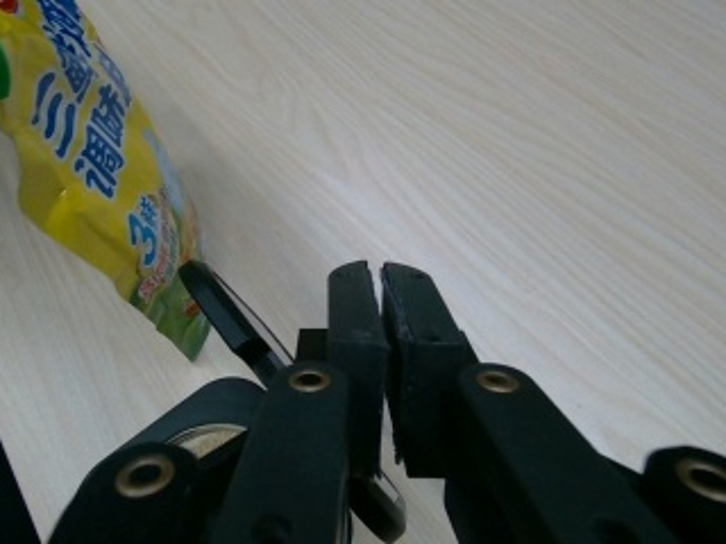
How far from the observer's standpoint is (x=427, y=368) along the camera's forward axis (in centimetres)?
7.9

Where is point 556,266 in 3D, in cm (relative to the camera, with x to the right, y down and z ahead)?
(11.2, -0.3, 29.3)

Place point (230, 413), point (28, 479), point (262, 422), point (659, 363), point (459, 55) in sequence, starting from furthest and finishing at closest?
point (459, 55) > point (659, 363) > point (28, 479) > point (230, 413) > point (262, 422)

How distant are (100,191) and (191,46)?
10.29 inches

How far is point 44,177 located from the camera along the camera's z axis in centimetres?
13.6

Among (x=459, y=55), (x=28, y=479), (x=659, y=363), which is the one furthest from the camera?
(x=459, y=55)

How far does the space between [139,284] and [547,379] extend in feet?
0.67

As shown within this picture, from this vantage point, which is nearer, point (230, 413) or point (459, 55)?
point (230, 413)

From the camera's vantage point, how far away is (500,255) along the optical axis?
0.29 metres

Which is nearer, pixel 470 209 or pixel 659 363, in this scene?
pixel 659 363

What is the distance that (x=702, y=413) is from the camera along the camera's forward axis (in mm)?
255

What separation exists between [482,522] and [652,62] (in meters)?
0.41

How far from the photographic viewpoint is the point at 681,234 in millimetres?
305

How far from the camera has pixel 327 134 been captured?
0.34 metres

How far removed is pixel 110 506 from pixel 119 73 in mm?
190

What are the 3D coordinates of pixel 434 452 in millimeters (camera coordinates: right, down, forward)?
(12, 30, 81)

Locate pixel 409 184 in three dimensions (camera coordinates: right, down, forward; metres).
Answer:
(0.029, -0.056, 0.317)

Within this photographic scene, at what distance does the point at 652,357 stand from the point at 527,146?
15.1 centimetres

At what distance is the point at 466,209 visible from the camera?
309mm

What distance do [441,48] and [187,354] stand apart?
0.957 feet

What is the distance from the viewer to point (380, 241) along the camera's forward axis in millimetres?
297

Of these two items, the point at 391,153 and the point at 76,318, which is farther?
the point at 391,153

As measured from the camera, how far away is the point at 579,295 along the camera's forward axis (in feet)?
0.93
